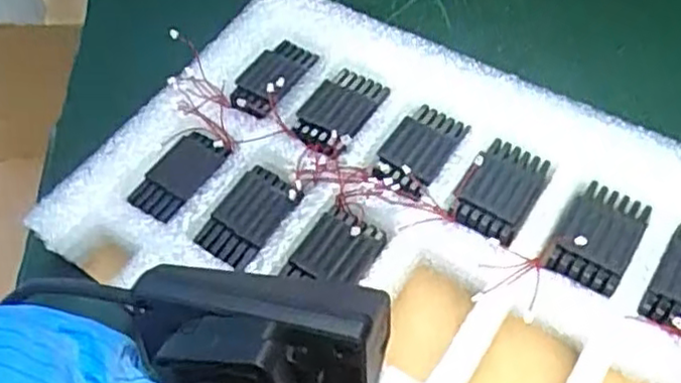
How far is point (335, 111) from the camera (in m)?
0.266
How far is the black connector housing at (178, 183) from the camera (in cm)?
25.7
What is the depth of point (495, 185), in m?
0.242
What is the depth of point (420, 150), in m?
0.254
